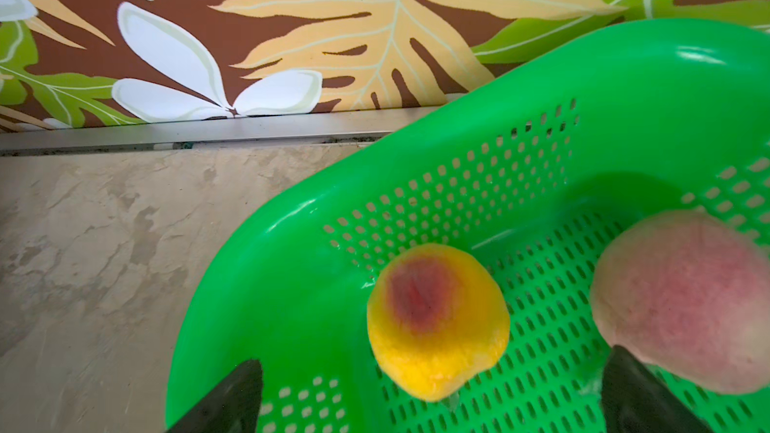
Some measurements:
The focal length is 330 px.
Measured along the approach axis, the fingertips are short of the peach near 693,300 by 3 centimetres.
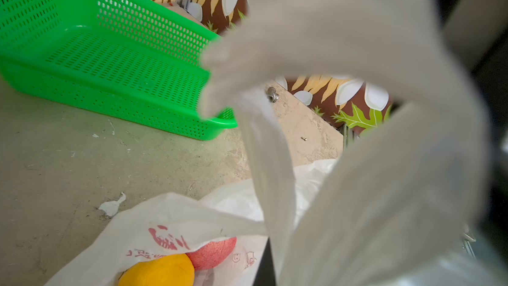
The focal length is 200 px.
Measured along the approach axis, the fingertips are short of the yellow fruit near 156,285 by 4 centimetres.
